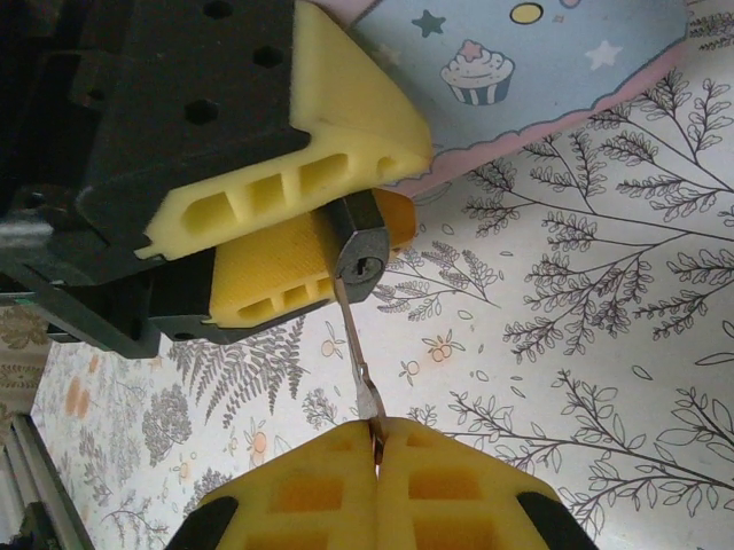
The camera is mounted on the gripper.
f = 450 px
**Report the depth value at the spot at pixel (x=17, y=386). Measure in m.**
0.608 m

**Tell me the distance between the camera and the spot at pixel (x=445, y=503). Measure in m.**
0.061 m

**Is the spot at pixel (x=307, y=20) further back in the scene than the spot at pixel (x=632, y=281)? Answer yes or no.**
No

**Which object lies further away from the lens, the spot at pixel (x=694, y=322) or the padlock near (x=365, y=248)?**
The spot at pixel (x=694, y=322)

